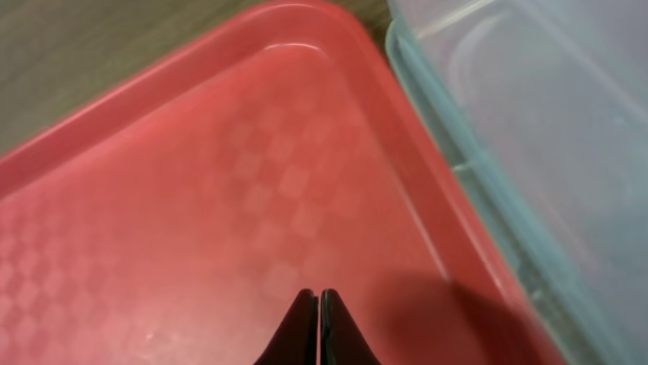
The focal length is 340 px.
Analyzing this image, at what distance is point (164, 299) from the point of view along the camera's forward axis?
0.143 metres

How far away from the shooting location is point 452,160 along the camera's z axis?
0.399ft

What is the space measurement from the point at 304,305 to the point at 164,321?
9.0 centimetres

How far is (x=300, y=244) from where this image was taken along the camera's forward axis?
133 millimetres

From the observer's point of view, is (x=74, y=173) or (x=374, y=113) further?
(x=74, y=173)

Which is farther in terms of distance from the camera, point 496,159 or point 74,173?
point 74,173

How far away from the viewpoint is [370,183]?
13.3 cm

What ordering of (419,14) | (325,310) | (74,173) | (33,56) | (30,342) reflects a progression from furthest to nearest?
(33,56) > (74,173) > (30,342) > (419,14) > (325,310)

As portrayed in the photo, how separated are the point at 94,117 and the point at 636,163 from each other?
0.235 metres

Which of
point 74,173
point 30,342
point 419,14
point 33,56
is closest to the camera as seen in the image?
point 419,14

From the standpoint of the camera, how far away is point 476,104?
0.420 ft

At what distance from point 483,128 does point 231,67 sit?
4.82 inches

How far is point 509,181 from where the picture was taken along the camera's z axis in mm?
115

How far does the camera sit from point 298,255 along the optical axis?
5.19 inches

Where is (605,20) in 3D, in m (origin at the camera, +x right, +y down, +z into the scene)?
(0.101, -0.058, 0.123)

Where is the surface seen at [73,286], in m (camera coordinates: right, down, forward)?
(-0.120, 0.050, 0.160)

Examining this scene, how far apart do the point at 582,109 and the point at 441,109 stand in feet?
0.149

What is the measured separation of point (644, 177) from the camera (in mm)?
105

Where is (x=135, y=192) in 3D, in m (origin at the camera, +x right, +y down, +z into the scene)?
(-0.094, 0.005, 0.168)

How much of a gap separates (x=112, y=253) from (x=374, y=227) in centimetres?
12.5

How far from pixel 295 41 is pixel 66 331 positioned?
17.1 cm

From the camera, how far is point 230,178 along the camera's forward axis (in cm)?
15.3

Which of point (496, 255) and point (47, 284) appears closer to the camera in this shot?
point (496, 255)
